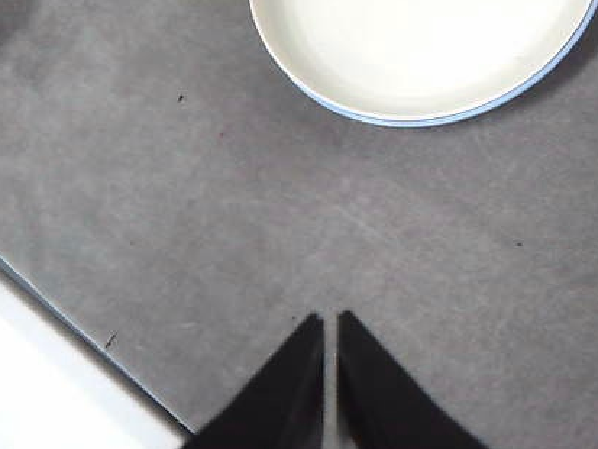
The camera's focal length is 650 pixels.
At what distance from the camera does the blue plate at (584, 22) appear?
=> 326 mm
The spot at pixel (459, 94) — depth?
=> 358 mm
Tell me how far into the scene the spot at pixel (429, 445) sits, measured from the camera.
=> 79 mm
Is the spot at pixel (203, 190) set back farther from the camera than the spot at pixel (561, 47)?
=> Yep
How far from the spot at pixel (459, 94) is the blue plate at (584, 22)?
=> 73 mm
